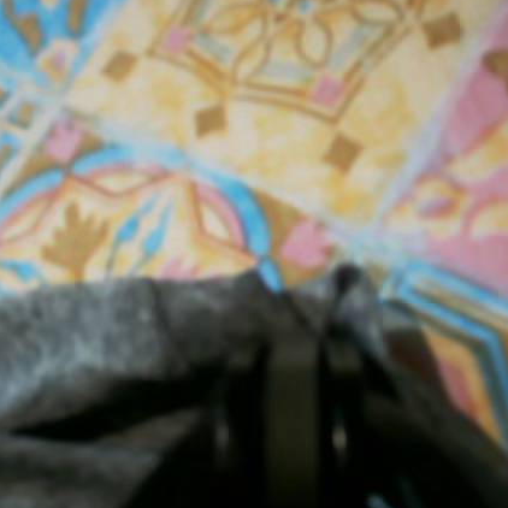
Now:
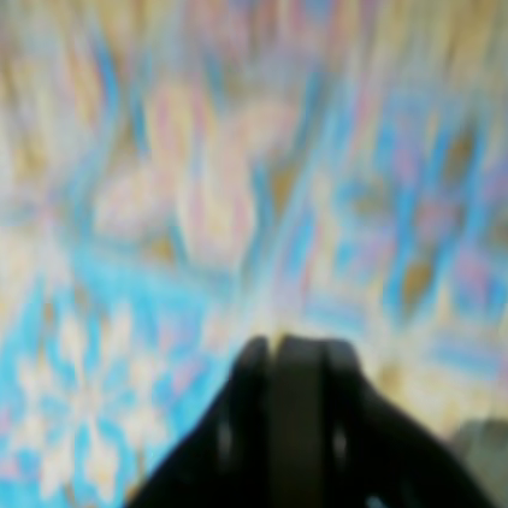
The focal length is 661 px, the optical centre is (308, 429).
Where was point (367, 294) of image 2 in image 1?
out of view
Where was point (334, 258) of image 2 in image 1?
out of view
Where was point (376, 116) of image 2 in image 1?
out of view
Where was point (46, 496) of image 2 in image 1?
out of view
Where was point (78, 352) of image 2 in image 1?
out of view
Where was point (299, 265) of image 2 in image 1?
out of view
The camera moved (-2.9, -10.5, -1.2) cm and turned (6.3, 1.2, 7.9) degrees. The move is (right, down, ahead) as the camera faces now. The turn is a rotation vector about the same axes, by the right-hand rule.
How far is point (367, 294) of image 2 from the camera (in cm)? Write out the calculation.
Same point in image 1: out of view, so can't triangulate
Depth ≈ 19.4 cm
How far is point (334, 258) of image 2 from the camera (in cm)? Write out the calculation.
Same point in image 1: out of view, so can't triangulate
Depth ≈ 20.1 cm
